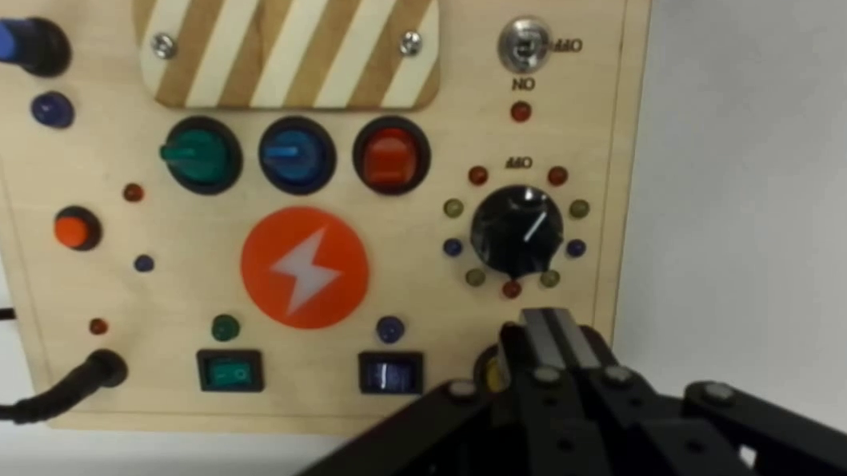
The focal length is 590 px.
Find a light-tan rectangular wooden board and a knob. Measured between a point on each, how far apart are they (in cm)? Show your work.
Light-tan rectangular wooden board: pixel (53, 168), depth ≈ 17.6 cm
Knob: pixel (518, 218), depth ≈ 15.8 cm
Offset in the image plane ≈ 13.8 cm
Depth offset = 17.6 - 15.8 = 1.8 cm
Total distance = √(offset in the image plane² + depth offset²) = √(13.8² + 1.8²) = 13.9 cm
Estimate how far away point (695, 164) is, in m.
0.192
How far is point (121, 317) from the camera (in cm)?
19.0
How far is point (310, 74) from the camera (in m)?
0.160
